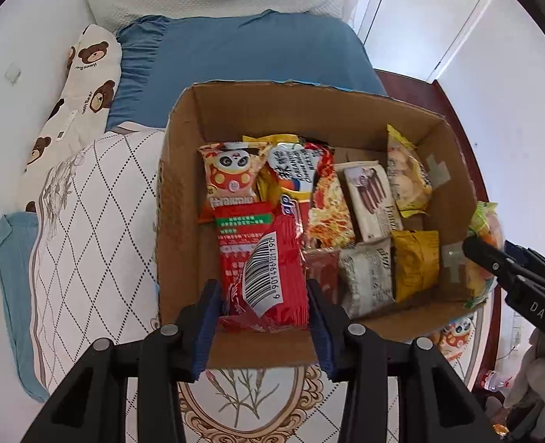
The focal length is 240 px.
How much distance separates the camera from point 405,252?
24.6cm

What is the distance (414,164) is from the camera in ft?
0.847

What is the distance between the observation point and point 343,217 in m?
0.251

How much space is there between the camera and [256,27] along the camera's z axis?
0.876m

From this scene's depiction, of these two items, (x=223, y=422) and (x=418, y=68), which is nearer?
(x=223, y=422)

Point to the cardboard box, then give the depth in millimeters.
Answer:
(190, 193), 219 millimeters

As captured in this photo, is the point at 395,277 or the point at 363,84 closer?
the point at 395,277

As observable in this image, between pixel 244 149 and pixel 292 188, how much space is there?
63 mm

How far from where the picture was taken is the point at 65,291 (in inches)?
9.22

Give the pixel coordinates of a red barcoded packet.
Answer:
[259, 269]

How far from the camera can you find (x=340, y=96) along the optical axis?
0.718 ft

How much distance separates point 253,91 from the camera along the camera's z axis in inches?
8.14

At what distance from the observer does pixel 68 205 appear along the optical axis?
257 millimetres

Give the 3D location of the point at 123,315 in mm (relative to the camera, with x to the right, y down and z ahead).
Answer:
(-189, 121, 236)

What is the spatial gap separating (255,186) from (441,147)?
0.875 ft

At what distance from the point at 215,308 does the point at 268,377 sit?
20.7 centimetres

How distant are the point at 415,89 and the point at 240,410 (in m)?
2.235

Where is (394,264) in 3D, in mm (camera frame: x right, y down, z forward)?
(151, 52, 257)

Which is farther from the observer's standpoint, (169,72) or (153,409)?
(169,72)
